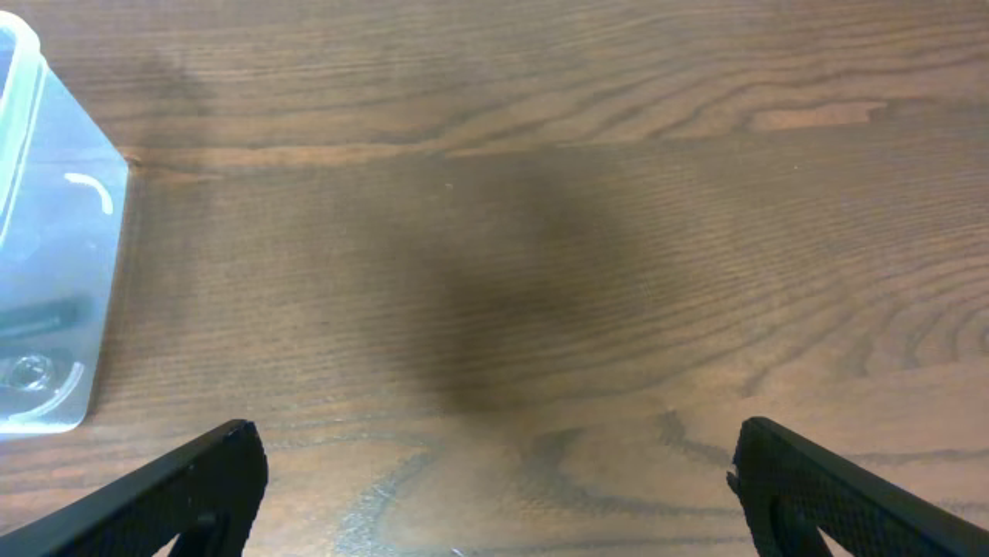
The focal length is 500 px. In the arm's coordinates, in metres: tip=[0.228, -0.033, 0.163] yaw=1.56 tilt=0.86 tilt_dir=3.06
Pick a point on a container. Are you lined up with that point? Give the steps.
Container: at (42, 263)
Spot straight below the gripper: (463, 487)
Gap right in the image: about -0.238 m
Gap up in the image: about 0.112 m
Image right, in the arm's axes = (cos(yaw), sin(yaw)) = (cos(1.56), sin(1.56)) = (0.011, 1.000)
Image up, in the arm's axes = (-sin(yaw), cos(yaw)) = (-1.000, 0.011)
Move = gap right * image right + gap up * image up = -0.238 * (0.011, 1.000) + 0.112 * (-1.000, 0.011) = (-0.115, -0.237) m
New position = tip + move = (0.228, -0.033) + (-0.115, -0.237) = (0.113, -0.270) m
Length of the move = sqrt((-0.115)^2 + (-0.237)^2) = 0.263 m
Lined up (within 0.02 m)? 0.263 >= 0.02, so no
